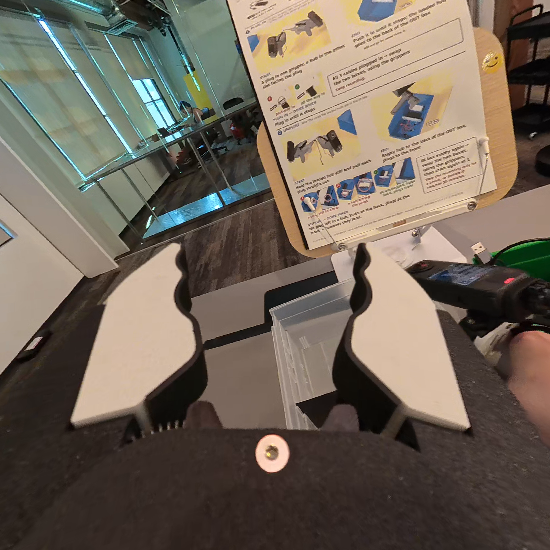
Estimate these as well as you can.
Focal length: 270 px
Of point (448, 278) and point (527, 228), which sits deeper in the scene?
=> point (527, 228)
which is nearer, point (143, 319) or point (516, 78)
=> point (143, 319)
Would you say point (540, 132) or point (58, 224) is farther from the camera?
=> point (58, 224)
Is point (8, 133) more than 6 m from where the picture was taken?
=> no
Based on this photo, what's the distance between point (143, 319) and point (527, 228)? I need it in m. No need to be exact. Just the number.
=> 0.7
What distance separates point (8, 133) from point (58, 224)? I need it in m. No need to be exact. Just the number.
=> 0.9
